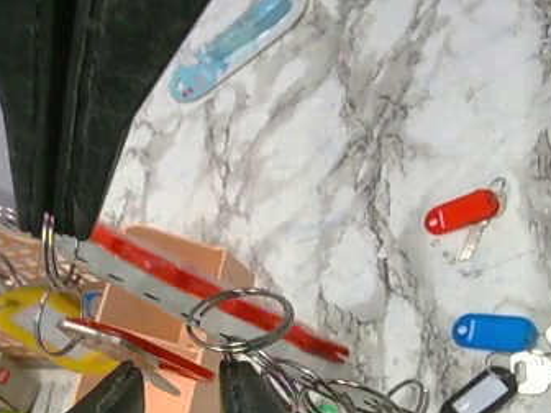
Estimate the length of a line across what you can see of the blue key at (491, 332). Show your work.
Actual size ≈ 4.7 cm
Edges: (453, 330), (538, 335)
Size in the image = √((538 − 453)² + (335 − 330)²) = 85 px
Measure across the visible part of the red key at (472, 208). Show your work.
Actual size ≈ 4.9 cm
Edges: (425, 226), (499, 199)
Size in the image = √((499 − 425)² + (226 − 199)²) = 79 px
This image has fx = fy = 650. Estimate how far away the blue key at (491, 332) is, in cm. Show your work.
Distance = focal length × actual size / size in the image = 650 × 4.7 / 85 = 35.9 cm
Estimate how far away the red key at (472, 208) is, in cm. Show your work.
Distance = focal length × actual size / size in the image = 650 × 4.9 / 79 = 40.3 cm
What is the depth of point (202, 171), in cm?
60.7
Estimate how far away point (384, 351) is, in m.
0.417
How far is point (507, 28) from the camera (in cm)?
47.4
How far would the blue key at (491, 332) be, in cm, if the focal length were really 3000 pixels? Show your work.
Distance = focal length × actual size / size in the image = 3000 × 4.7 / 85 = 165.9 cm
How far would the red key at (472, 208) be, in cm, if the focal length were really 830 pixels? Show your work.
Distance = focal length × actual size / size in the image = 830 × 4.9 / 79 = 51.5 cm
